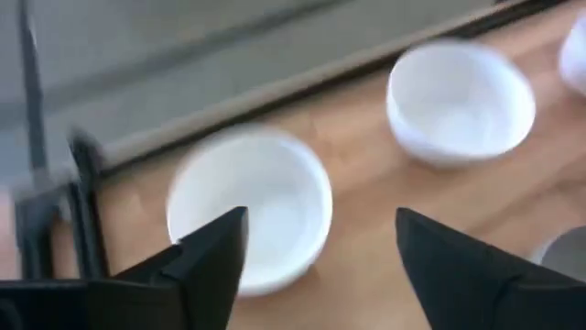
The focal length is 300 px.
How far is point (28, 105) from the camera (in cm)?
142.6
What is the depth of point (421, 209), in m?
0.34
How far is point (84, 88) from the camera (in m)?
1.47
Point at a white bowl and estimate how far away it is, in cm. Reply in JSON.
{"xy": [253, 169], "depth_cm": 33.3}
